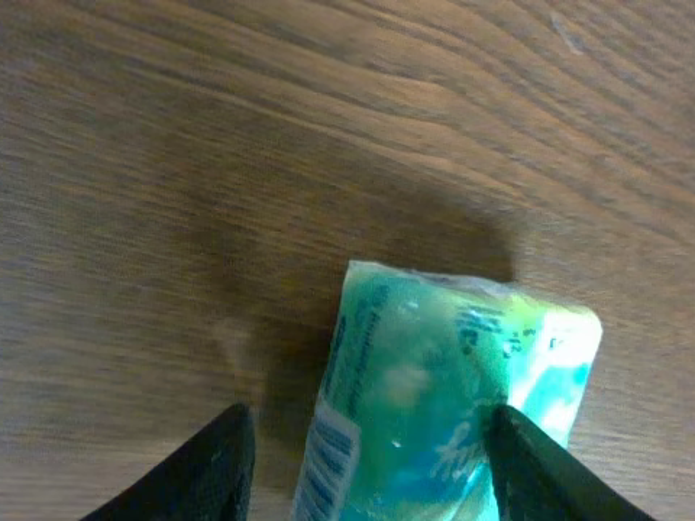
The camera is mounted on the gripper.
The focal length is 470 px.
the surface at (653, 207) camera range: 12 cm
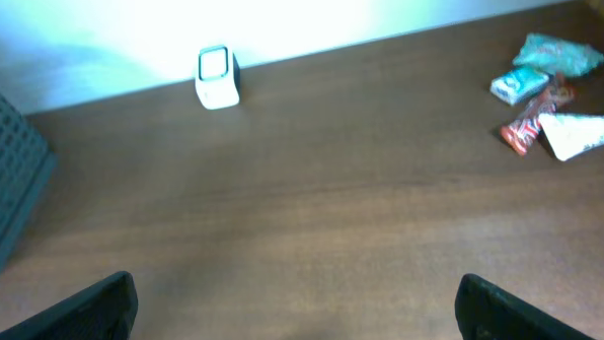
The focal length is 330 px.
the surface at (528, 137) camera range: 53 cm
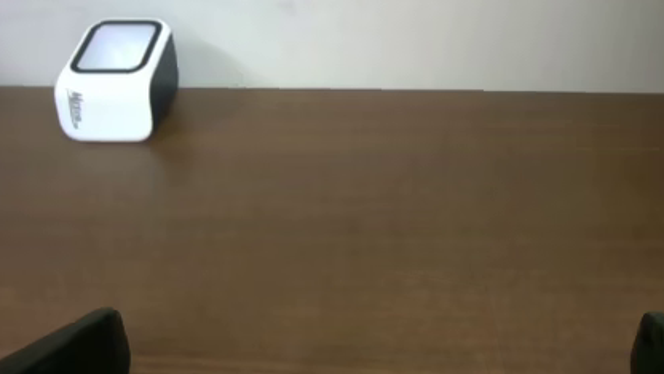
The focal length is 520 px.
the surface at (106, 290) camera range: 36 cm
